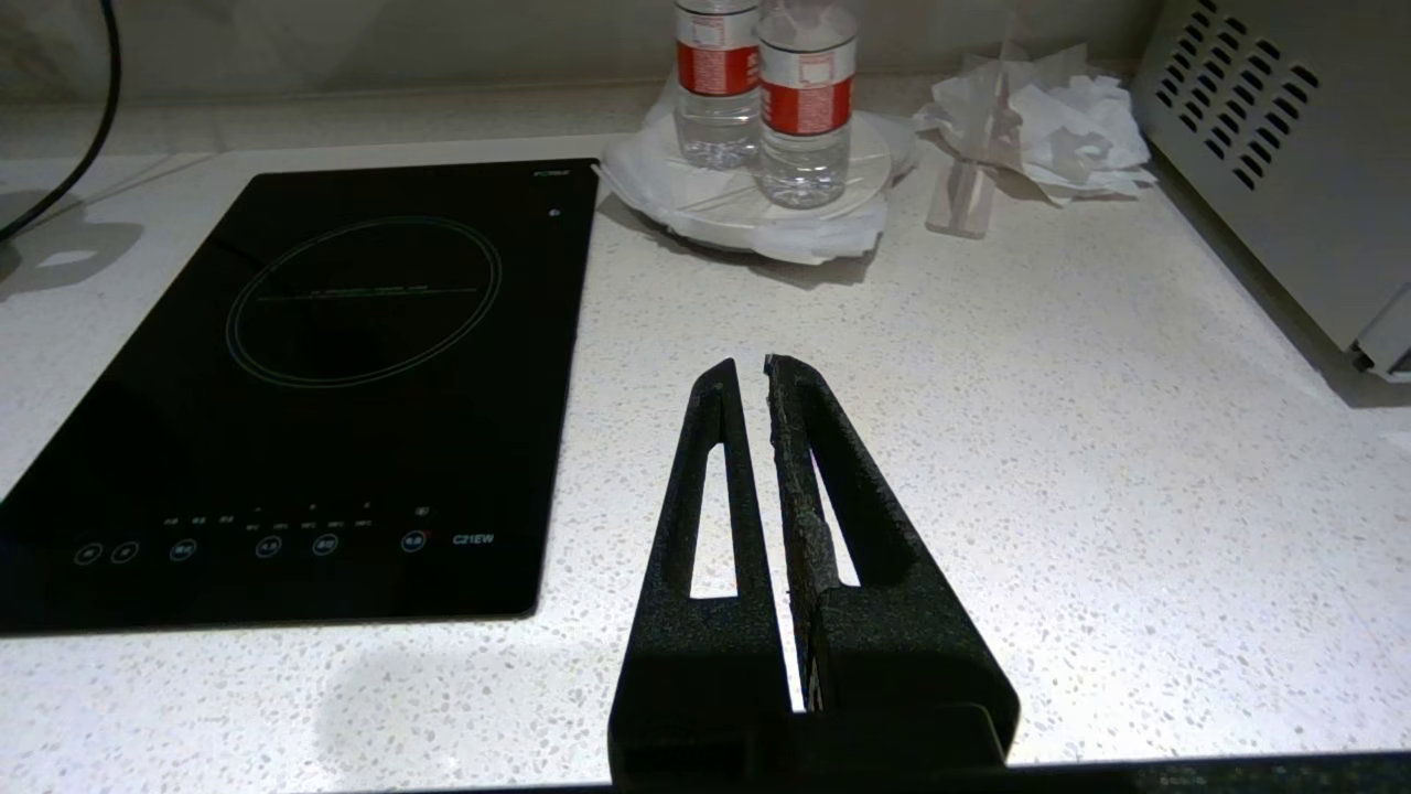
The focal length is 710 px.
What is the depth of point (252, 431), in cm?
43.0
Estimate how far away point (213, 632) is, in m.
0.347
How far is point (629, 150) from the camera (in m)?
0.560
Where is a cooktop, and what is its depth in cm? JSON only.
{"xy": [291, 472], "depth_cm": 40.7}
